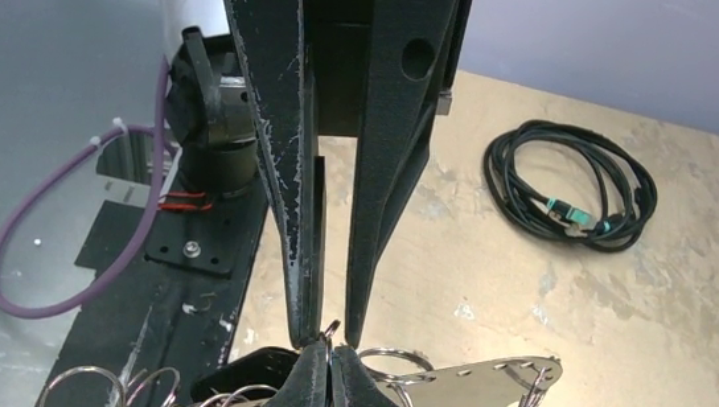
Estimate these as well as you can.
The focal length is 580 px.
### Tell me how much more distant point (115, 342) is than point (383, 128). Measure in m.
I'd say 0.250 m.

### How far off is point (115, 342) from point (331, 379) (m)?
roughly 0.335 m

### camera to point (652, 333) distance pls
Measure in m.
It's 0.511 m away.

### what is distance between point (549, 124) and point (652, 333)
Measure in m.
About 0.247 m.

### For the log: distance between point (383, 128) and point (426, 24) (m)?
Around 0.026 m.

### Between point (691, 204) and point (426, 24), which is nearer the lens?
Pretty sure it's point (426, 24).

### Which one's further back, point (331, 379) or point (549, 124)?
Point (549, 124) is more distant.

